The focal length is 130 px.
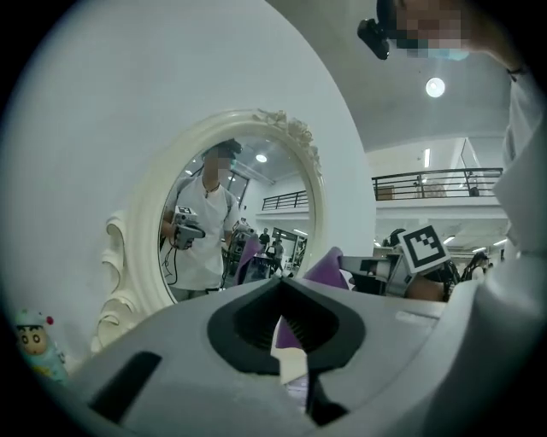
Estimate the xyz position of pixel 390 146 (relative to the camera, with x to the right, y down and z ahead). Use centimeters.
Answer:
(384.9, -239.9, 323.6)

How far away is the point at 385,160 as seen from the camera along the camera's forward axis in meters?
3.395

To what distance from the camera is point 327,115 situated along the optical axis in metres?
0.578

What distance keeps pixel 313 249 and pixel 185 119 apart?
0.524m

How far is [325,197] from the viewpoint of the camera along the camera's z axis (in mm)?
471

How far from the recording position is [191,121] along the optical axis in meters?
0.188

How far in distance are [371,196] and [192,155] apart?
1.694 meters

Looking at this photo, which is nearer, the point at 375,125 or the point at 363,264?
the point at 363,264

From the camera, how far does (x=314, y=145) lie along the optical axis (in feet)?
1.326

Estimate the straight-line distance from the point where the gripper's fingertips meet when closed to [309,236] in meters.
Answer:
0.389

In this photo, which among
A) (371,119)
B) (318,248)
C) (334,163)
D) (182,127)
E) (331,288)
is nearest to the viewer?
(331,288)

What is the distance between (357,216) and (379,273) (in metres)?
0.811

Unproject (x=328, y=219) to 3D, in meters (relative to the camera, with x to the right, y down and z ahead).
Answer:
(0.212, 0.013, 0.511)

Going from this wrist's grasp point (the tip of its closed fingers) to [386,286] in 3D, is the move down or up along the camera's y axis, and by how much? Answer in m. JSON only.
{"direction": "down", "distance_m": 0.048}

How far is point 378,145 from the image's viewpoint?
3.448 metres

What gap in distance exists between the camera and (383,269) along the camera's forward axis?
0.520ft

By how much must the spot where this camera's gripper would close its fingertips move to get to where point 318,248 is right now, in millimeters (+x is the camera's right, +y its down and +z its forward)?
(148, 69, 358)

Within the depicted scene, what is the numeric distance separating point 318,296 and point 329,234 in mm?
487

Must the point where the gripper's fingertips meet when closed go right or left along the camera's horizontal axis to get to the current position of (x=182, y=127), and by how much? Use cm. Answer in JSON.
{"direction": "left", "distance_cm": 18.3}

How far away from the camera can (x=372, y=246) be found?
54.53 inches

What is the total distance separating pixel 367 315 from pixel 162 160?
0.997ft

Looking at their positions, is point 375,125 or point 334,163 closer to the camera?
point 334,163

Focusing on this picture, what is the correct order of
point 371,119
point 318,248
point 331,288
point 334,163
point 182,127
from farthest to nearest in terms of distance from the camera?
point 371,119 > point 334,163 > point 318,248 > point 182,127 > point 331,288

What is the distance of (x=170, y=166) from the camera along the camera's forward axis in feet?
0.585

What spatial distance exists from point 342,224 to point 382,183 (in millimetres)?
4109

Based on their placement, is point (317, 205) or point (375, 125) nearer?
point (317, 205)

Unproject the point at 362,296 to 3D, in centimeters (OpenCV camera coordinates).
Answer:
(5.6, 5.2, 6.7)
